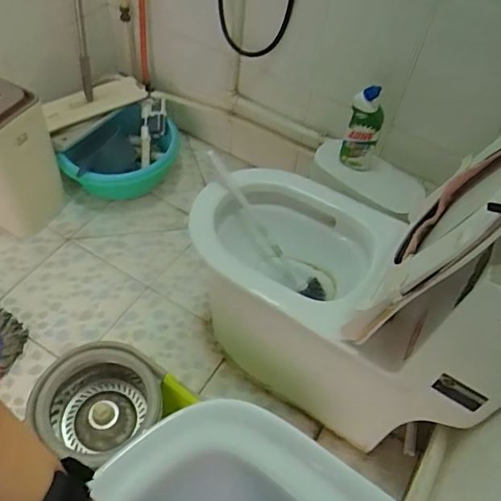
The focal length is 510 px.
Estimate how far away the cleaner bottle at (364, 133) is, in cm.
131.5
